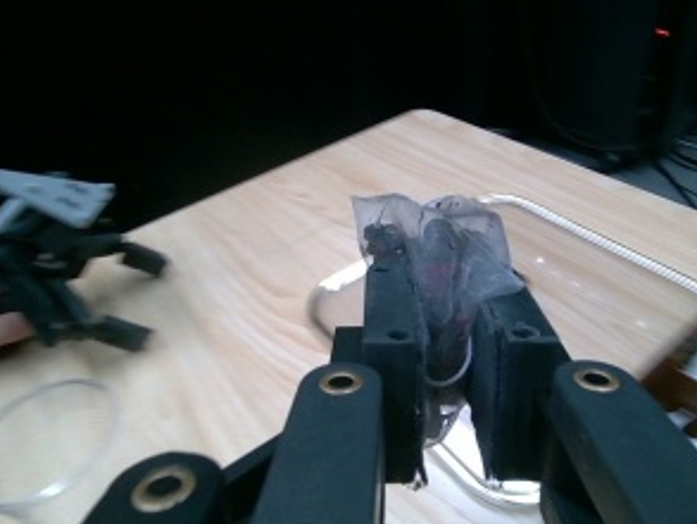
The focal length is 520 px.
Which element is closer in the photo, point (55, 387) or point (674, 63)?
point (55, 387)

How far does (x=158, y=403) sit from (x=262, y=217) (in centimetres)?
23.5

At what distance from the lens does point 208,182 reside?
43.12 inches

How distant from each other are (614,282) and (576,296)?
3.7 centimetres

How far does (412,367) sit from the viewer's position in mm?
76

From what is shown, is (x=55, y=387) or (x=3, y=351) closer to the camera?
(x=55, y=387)

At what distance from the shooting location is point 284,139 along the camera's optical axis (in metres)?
1.22

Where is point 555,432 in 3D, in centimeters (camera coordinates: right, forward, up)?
(2.8, 6.9, -2.3)

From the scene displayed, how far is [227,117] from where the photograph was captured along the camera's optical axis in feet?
3.55

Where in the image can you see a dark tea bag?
[436, 251]

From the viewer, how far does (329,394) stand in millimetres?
68

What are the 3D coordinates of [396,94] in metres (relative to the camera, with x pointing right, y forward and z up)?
(0.141, 1.496, 0.489)

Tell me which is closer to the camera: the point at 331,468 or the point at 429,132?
the point at 331,468

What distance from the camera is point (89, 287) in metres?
0.51

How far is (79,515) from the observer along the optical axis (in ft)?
1.07

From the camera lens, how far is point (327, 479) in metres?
0.05

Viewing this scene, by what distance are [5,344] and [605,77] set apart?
5.116 feet

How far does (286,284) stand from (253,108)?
0.76 meters
